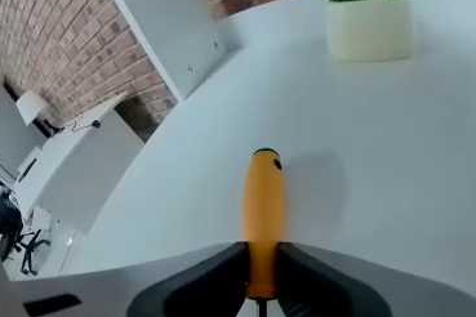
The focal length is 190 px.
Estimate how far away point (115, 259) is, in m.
0.139
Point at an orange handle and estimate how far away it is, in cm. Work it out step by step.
Position in the image: (262, 213)
Edge pixels: (265, 148), (265, 298)
Apparent size = 298 - 148 = 150 px
Real size ≈ 9.5 cm
Depth = focal length * real size / apparent size = 190 * 9.5 / 150 = 12.0 cm
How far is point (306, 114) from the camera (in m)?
0.189
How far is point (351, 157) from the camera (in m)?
0.139
